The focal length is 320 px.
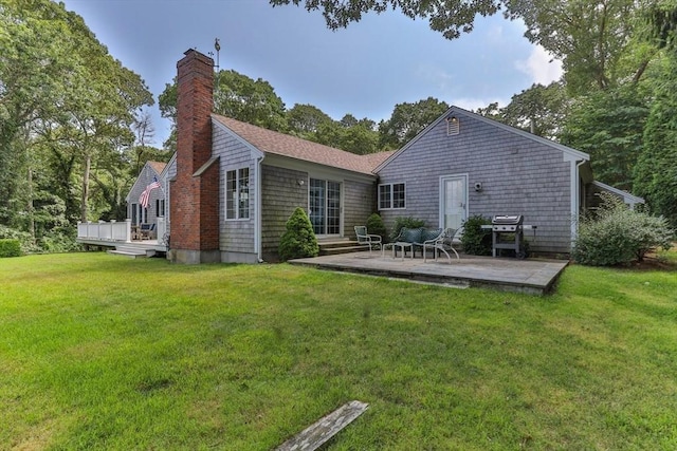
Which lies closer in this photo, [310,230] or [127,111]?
[310,230]

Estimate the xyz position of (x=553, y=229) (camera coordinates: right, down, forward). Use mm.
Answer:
(6053, 119, 9117)

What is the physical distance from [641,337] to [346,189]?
8936mm

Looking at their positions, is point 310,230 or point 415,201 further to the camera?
point 415,201

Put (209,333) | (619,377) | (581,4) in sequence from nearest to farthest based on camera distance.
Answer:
(619,377) → (209,333) → (581,4)

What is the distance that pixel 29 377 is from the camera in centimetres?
253

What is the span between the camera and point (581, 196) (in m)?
11.5

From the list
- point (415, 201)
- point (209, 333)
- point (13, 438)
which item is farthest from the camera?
point (415, 201)

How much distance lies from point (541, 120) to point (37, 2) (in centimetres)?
3238

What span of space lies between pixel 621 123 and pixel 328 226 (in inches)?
659

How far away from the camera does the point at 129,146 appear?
24.4 meters

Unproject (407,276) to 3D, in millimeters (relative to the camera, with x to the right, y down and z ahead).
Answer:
(1320, 967, 6176)

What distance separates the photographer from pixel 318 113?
32.9 m

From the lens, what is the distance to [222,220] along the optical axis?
9.74 metres

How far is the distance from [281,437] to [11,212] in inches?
823

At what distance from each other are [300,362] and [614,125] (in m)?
20.9

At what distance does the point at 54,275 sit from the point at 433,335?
881 centimetres

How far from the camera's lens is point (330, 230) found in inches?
430

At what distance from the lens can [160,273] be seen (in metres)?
7.79

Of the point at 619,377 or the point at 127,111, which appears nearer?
the point at 619,377

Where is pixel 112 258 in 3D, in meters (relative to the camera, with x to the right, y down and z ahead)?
(-8.25, 1.20, 11.84)

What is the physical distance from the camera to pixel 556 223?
29.7 ft

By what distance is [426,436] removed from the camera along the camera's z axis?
71.9 inches
